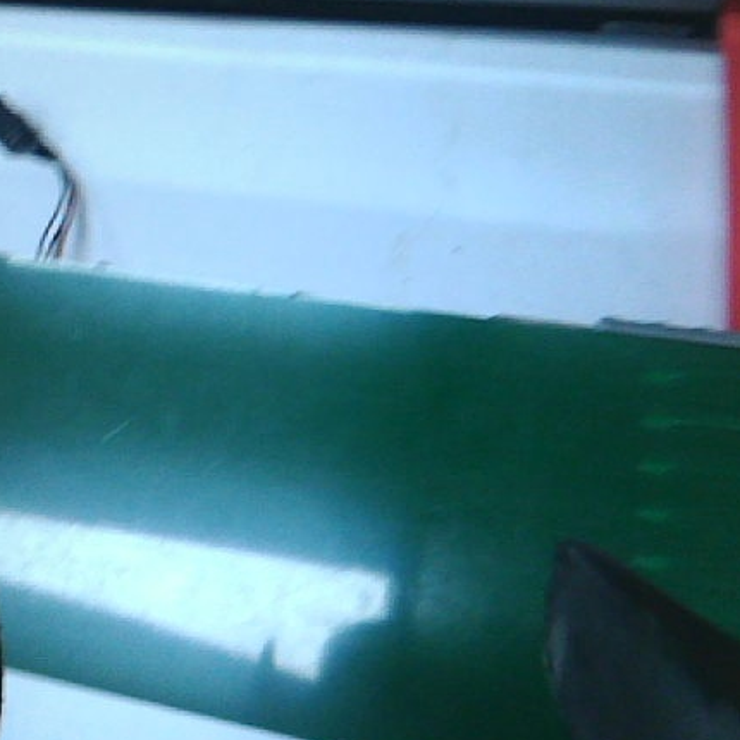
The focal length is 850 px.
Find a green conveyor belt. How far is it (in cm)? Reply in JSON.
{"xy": [274, 513], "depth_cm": 27.5}
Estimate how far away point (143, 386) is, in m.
0.29
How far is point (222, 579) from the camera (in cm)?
27.1
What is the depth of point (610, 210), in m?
0.36
